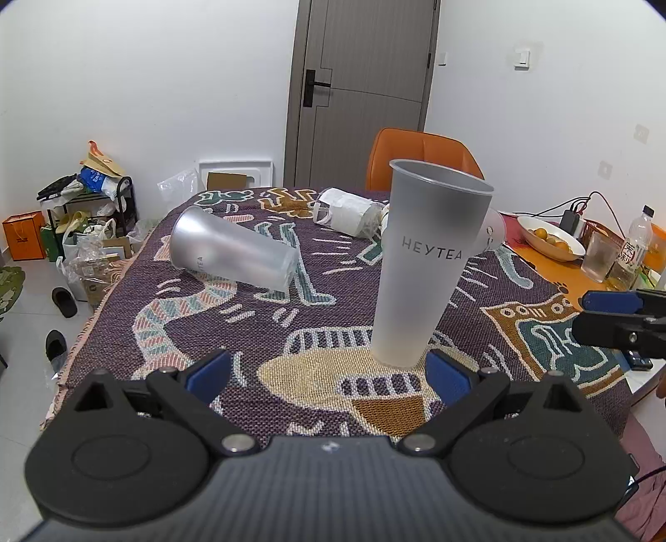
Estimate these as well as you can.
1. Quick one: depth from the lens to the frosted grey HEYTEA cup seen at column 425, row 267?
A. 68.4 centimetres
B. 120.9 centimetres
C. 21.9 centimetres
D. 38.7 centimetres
C
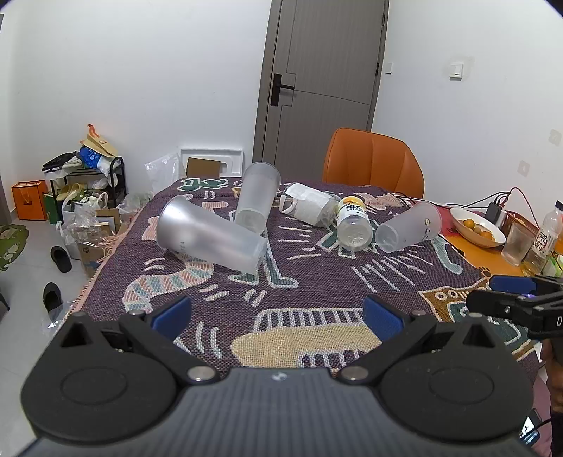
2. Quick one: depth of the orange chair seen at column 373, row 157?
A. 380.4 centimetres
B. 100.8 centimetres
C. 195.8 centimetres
B
